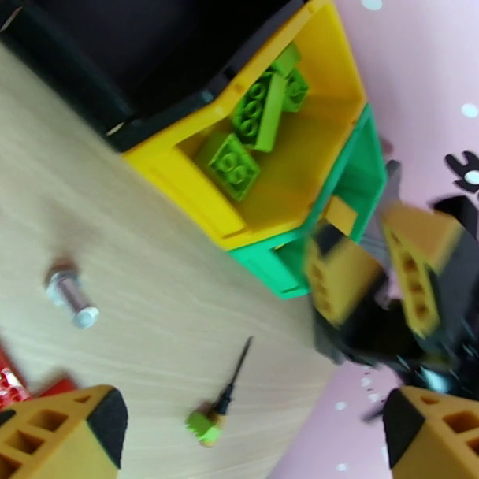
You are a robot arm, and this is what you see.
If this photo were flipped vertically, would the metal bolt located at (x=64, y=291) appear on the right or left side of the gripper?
Left
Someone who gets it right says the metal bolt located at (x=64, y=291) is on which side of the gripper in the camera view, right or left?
Left
